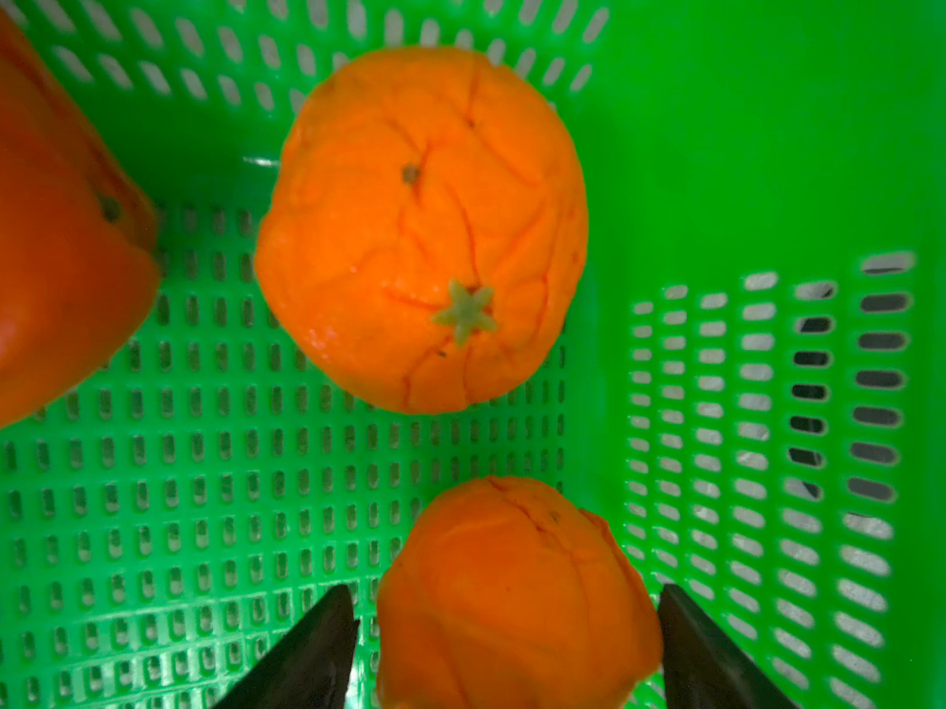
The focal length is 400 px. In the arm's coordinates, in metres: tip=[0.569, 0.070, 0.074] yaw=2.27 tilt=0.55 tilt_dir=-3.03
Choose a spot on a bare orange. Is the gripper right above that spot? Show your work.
Bare orange: pixel (520, 540)
Spot straight below the gripper: (501, 603)
Gap right in the picture ≈ 0.001 m
Gap up in the picture ≈ 0.017 m
Picture right, in the arm's axes = (cos(yaw), sin(yaw)) = (cos(2.27), sin(2.27)) = (-0.644, 0.765)
Picture up, in the arm's axes = (-sin(yaw), cos(yaw)) = (-0.765, -0.644)
Move = gap right · picture right + gap up · picture up = 0.001 · (-0.644, 0.765) + 0.017 · (-0.765, -0.644) = (-0.014, -0.010) m
New position = tip + move = (0.569, 0.070) + (-0.014, -0.010) = (0.555, 0.060) m
Distance to move = √((-0.014)² + (-0.010)²) = 0.017 m
Lined up (within 0.02 m)? 0.017 < 0.02, so yes
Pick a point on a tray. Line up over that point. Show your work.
Tray: pixel (748, 153)
Spot straight below the gripper: (501, 603)
Gap right in the picture ≈ 0.050 m
Gap up in the picture ≈ 0.097 m
Picture right, in the arm's axes = (cos(yaw), sin(yaw)) = (cos(2.27), sin(2.27)) = (-0.644, 0.765)
Picture up, in the arm's axes = (-sin(yaw), cos(yaw)) = (-0.765, -0.644)
Move = gap right · picture right + gap up · picture up = 0.050 · (-0.644, 0.765) + 0.097 · (-0.765, -0.644) = (-0.106, -0.024) m
New position = tip + move = (0.569, 0.070) + (-0.106, -0.024) = (0.463, 0.046) m
Distance to move = √((-0.106)² + (-0.024)²) = 0.109 m
Lined up before the move (within 0.02 m)? 0.109 ≥ 0.02, so no
